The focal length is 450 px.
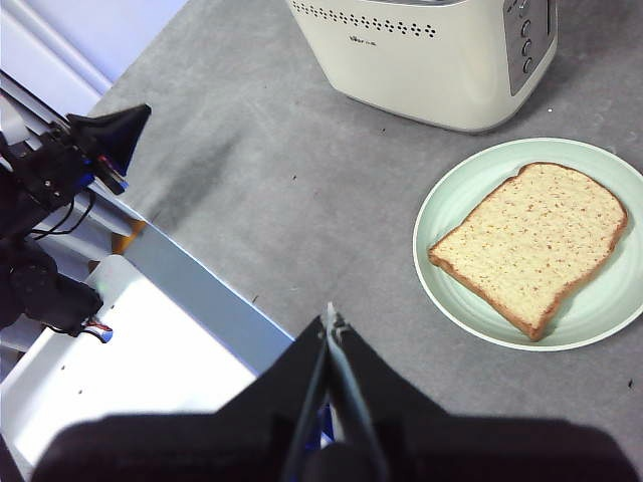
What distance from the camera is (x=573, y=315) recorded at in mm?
362

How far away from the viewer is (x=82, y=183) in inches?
18.29

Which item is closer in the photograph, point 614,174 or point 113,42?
point 614,174

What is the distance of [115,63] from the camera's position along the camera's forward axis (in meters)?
1.433

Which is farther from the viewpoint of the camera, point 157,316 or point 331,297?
point 157,316

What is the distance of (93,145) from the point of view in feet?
1.479

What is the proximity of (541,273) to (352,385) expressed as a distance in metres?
0.325

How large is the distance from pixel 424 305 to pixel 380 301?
0.043 metres

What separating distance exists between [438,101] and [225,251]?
29.3 cm

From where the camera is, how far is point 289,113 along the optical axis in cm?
60.7

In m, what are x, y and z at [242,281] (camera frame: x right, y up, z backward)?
(-0.098, -0.048, -0.513)

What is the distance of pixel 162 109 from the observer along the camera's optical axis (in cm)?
73.0

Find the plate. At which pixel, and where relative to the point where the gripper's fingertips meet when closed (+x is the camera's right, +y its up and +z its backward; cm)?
[447,201], offset (11.5, 6.3, -30.8)

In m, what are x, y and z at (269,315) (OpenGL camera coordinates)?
(-0.063, -0.081, -0.479)

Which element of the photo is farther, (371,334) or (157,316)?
(157,316)

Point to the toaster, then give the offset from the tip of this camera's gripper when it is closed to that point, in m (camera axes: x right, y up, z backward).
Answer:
(422, 51), offset (0.080, 0.188, -0.257)

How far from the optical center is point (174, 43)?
0.804 meters

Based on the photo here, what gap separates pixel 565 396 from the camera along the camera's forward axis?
345 mm

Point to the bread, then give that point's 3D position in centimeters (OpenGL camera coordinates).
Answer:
[531,244], at (17.1, -0.4, -38.3)

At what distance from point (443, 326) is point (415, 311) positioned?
29 millimetres
